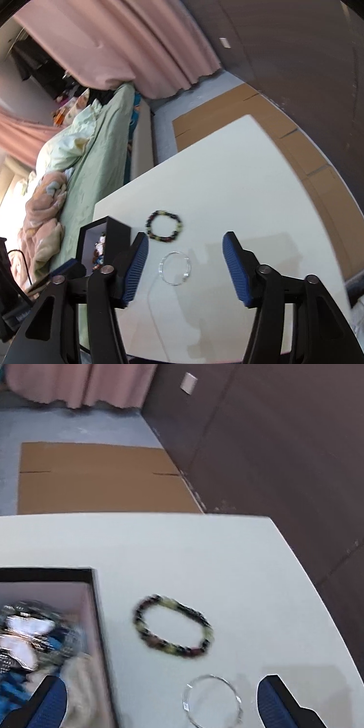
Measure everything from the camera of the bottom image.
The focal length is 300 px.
Euclidean distance the white table at pixel (109, 548) to the dark wall at pixel (352, 432) = 65.1 centimeters
depth order the spot at (41, 675) vs the dark wall at pixel (352, 432) - farther = the dark wall at pixel (352, 432)
the white table at pixel (109, 548)/the spot at (355, 598) farther from lens = the spot at (355, 598)
distance from camera to the spot at (116, 450) = 126.5 centimeters
the spot at (22, 669) distance from lens = 14.8 centimeters
the spot at (344, 426) vs the spot at (139, 547) closest = the spot at (139, 547)
